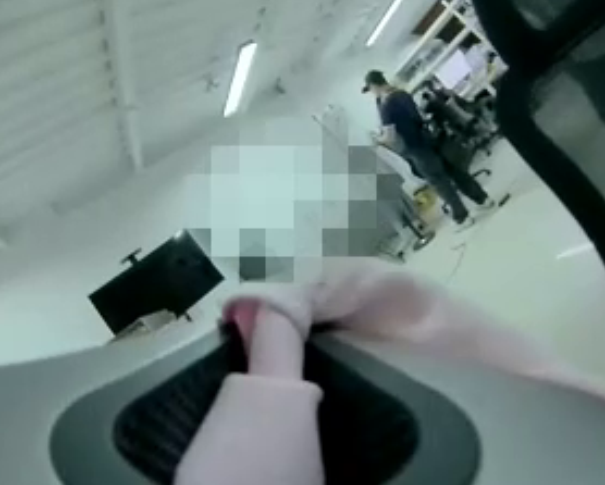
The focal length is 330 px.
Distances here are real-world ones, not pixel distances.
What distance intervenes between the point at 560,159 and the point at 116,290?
3.432m

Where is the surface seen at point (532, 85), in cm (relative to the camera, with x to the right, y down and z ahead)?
(28.3, -16.9, 32.5)

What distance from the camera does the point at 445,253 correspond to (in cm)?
275.0

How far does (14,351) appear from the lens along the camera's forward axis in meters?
2.784

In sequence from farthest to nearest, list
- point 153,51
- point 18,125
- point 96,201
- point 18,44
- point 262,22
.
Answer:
point 96,201 → point 262,22 → point 153,51 → point 18,125 → point 18,44

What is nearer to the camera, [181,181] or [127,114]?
[127,114]

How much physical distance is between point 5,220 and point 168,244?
6.125 feet

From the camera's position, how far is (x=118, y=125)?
2890mm

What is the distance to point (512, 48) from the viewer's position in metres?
0.291

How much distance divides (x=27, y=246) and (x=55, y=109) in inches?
72.01

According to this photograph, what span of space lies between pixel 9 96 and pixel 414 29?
5.789 metres

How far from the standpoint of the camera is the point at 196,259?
3.393 metres

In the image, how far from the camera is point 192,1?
2.063m

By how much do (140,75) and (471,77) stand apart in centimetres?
430.7

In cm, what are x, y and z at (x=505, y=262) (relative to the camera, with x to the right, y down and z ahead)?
(124.1, 17.1, 192.8)

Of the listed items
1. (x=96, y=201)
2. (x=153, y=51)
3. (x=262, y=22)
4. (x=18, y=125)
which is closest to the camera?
(x=18, y=125)

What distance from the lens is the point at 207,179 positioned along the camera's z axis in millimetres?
4063

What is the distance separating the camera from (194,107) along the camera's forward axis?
3.623 m

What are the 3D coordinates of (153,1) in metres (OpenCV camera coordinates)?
(-1.093, -1.710, 1.799)

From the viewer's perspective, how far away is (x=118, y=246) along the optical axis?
11.401ft

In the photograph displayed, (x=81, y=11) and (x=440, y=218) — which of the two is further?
(x=440, y=218)

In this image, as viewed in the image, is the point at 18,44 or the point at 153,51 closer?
the point at 18,44

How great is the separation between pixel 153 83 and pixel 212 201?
1679mm
